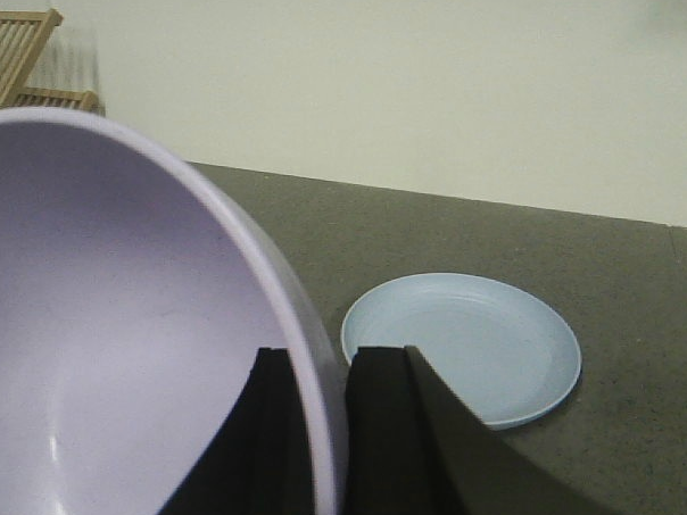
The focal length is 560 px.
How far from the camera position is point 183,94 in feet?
3.30

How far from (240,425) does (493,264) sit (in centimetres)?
65.8

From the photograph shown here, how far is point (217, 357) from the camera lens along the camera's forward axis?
0.494 feet

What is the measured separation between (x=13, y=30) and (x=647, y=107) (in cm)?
103.4

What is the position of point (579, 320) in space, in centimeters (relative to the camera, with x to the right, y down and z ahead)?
(25.1, 6.6, 61.1)

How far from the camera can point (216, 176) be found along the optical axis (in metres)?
0.98

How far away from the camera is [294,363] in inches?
3.43

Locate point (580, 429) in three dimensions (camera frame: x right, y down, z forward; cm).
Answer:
(19.7, 14.2, 48.2)

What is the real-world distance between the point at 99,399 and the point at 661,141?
31.25 inches

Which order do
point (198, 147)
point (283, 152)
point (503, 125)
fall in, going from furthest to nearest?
point (198, 147) → point (283, 152) → point (503, 125)

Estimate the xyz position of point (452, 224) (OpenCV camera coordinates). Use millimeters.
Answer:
(156, -48, 811)

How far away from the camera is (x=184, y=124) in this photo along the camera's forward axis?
1.03 metres

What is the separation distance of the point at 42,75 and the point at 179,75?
13.04 inches

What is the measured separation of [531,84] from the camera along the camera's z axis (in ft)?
2.57

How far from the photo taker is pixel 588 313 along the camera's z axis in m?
0.62

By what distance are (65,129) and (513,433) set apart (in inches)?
17.51

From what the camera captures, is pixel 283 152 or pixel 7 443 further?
pixel 283 152

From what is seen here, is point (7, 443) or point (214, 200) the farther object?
point (7, 443)

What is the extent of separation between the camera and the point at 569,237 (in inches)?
30.42

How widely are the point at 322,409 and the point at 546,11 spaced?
0.79 metres

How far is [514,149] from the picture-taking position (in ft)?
2.73

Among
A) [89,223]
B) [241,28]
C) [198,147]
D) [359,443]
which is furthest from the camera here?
[198,147]

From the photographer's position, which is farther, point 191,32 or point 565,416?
point 191,32
